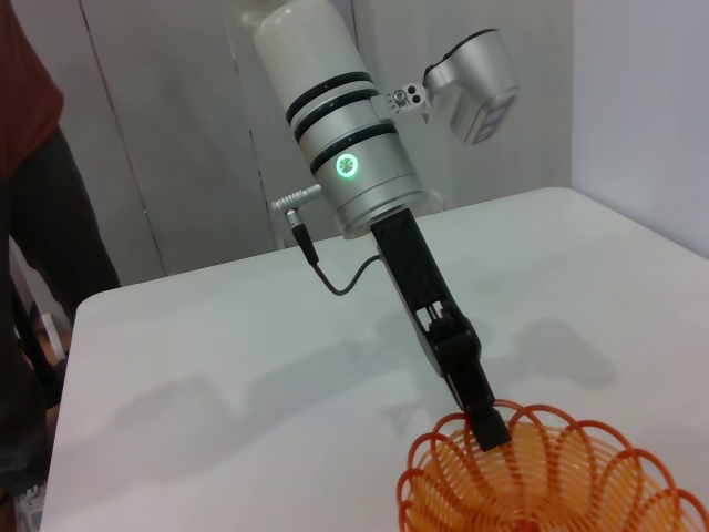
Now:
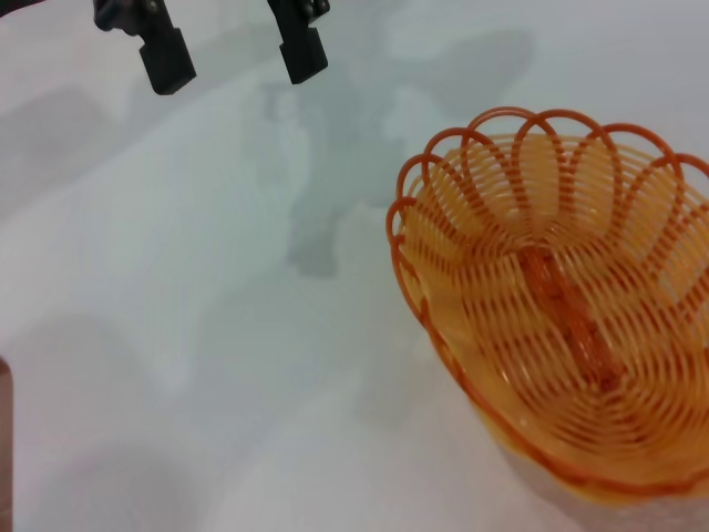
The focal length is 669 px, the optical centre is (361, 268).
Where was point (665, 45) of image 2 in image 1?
[637, 344]
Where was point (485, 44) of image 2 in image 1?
[488, 332]
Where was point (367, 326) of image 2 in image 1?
out of view
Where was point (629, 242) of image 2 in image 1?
[605, 521]
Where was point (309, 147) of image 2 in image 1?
[338, 412]
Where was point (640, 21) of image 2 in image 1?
[617, 321]
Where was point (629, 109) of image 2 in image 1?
[608, 397]
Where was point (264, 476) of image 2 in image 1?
out of view
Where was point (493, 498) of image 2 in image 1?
out of view
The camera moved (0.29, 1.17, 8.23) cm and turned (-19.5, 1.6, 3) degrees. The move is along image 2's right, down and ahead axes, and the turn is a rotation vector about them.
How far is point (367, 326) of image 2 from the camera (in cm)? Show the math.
In image 1: out of view, so can't triangulate
Depth by eye ~ 31.6 cm
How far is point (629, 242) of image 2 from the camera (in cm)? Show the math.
In image 1: (605, 521)
Lens distortion: small
Without the rotation = (605, 521) rotated by (19.5, -1.6, -3) degrees = (576, 270)
Disparity in x = 576 - 629 = -53 px
Pixels from centre = 576 - 361 = 215 px
Depth = (focal length * move right - pixels from centre * move ahead) / disparity = (669 * 0.29 - 215 * 8.23) / (-53) = (194.01 - 1769.45) / (-53) = -1575.44 / (-53) = 29.7 cm
